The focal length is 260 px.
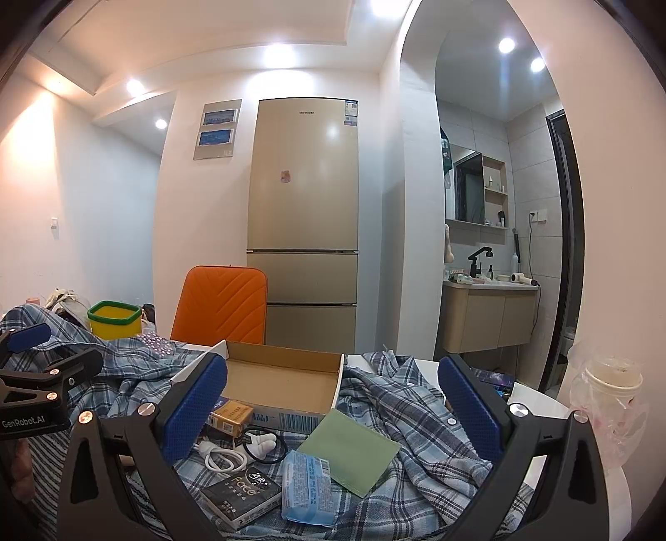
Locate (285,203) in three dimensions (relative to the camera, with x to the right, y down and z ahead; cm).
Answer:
(-21.8, -35.7, 113.2)

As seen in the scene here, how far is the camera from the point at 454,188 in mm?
1640

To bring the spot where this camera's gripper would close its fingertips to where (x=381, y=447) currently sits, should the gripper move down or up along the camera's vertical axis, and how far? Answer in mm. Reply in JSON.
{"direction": "down", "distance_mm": 137}

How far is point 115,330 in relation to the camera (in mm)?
391

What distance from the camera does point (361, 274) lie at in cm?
172.8

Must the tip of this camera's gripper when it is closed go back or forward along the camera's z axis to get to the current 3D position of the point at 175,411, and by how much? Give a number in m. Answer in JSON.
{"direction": "back", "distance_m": 0.067}

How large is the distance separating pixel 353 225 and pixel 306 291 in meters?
0.374

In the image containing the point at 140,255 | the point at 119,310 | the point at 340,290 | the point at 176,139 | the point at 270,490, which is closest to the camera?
the point at 270,490

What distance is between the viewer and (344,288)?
119.6 cm

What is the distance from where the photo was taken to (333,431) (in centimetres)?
25.1

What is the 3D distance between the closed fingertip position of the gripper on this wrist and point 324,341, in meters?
1.116

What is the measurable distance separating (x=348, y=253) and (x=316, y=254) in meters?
0.144

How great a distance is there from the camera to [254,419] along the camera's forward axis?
0.286m

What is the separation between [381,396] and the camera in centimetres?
33.1

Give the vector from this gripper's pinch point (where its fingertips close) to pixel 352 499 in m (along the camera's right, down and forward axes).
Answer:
(0.018, 0.173, 0.049)

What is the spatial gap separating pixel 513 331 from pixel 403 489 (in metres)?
1.638

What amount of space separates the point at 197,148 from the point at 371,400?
196.5 cm

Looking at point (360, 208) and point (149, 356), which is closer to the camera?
point (149, 356)

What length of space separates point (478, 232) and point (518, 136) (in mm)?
1047

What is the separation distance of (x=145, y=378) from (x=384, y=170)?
1.695 m

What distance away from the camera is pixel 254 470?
18.8 cm

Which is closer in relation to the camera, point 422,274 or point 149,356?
point 149,356

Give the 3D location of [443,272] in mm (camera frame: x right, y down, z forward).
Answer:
(610, -45, 1315)

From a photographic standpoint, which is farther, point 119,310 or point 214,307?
point 214,307

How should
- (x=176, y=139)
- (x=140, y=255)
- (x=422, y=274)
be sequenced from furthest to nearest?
(x=140, y=255) > (x=176, y=139) > (x=422, y=274)

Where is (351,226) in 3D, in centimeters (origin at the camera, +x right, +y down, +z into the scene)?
(8.8, -25.3, 116.9)

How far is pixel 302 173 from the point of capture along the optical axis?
1124 millimetres
